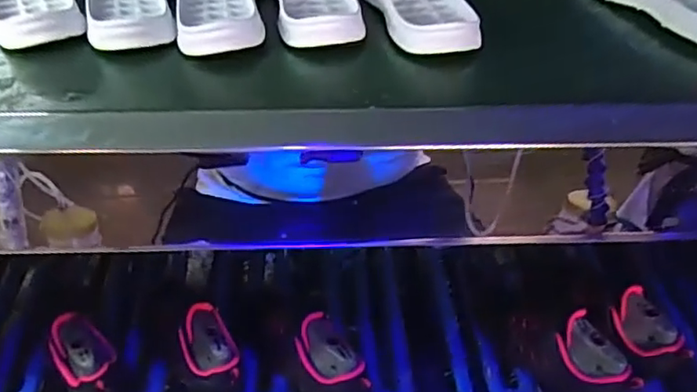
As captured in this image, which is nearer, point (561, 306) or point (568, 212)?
point (561, 306)

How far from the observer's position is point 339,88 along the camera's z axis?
0.490m

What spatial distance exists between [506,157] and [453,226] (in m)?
0.157

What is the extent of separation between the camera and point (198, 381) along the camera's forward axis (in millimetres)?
628

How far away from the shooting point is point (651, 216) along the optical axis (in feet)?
3.533

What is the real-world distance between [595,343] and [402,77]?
1.184 ft

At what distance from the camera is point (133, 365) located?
675mm

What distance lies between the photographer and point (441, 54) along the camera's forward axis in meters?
0.489

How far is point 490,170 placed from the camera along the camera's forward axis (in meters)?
1.064

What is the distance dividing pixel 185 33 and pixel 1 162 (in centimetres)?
43.5

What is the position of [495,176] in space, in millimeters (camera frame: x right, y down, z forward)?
(258, -33, 1061)

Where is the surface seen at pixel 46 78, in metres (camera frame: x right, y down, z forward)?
(-0.222, -0.085, 0.441)

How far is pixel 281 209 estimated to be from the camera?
1.065 meters

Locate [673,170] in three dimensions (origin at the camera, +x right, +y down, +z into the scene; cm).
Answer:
(55.5, -4.1, 104.6)

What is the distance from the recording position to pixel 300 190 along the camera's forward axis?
0.993 m

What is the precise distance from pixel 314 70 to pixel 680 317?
0.599 m

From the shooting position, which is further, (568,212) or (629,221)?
(629,221)

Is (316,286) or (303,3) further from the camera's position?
(316,286)

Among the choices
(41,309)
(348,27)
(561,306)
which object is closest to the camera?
(348,27)

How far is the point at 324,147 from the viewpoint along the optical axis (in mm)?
654

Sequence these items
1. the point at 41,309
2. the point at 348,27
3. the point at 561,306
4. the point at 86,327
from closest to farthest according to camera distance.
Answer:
1. the point at 348,27
2. the point at 86,327
3. the point at 561,306
4. the point at 41,309

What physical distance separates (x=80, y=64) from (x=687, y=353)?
0.660 meters

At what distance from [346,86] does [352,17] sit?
0.054 m
